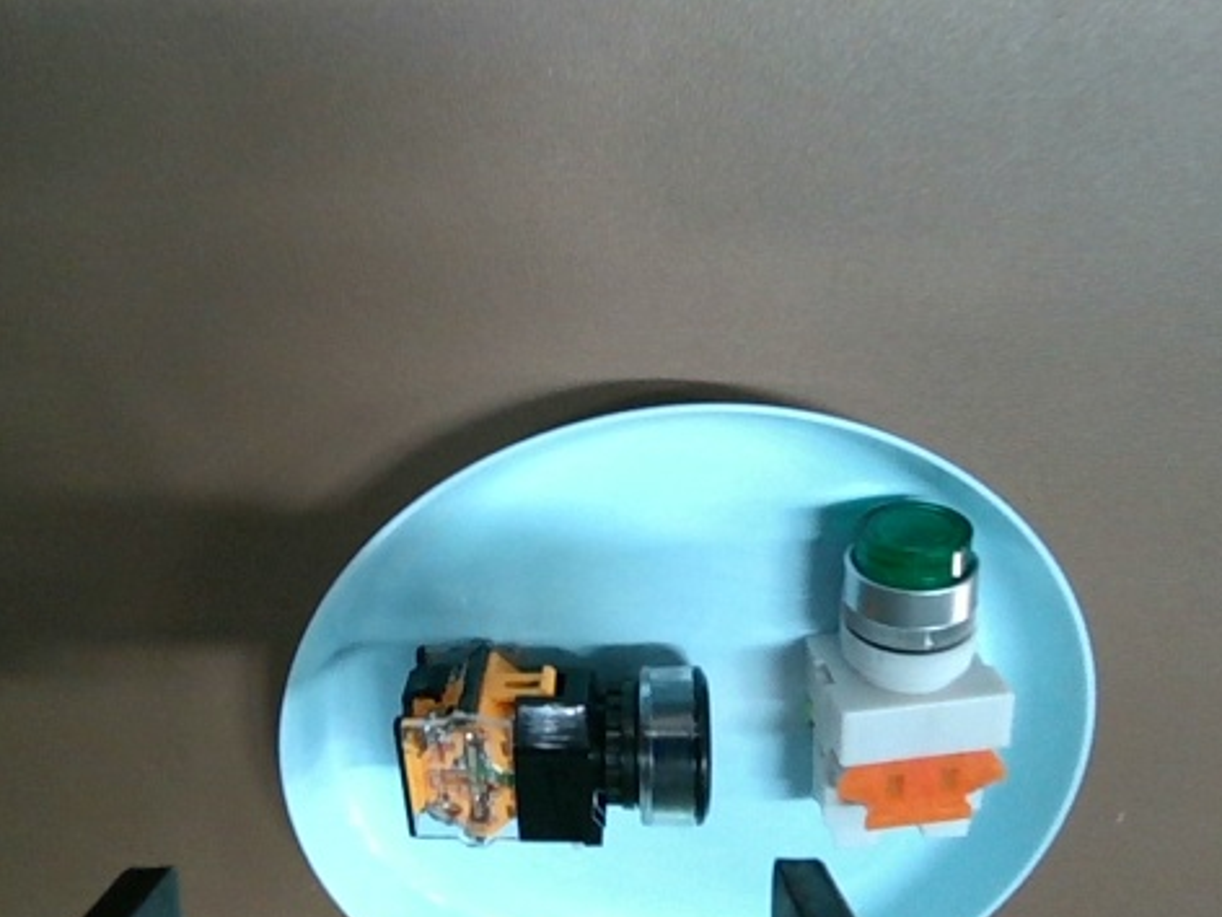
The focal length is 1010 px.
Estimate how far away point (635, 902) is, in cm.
26.9
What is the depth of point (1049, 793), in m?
0.24
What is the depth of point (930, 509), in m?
0.21
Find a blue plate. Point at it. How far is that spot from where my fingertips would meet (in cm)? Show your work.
Where the fingertips would meet: pixel (482, 885), depth ≈ 16.4 cm
Blue plate: pixel (687, 527), depth ≈ 21.6 cm
Forward = object depth - fingertip depth = 21.6 - 16.4 = 5.2 cm
Right of the fingertips ≈ 4.1 cm
Down from the fingertips ≈ -5.8 cm
Distance = sqrt(forward^2 + right^2 + down^2) = sqrt(5.2^2 + 4.1^2 + (-5.8)^2) = 8.8 cm
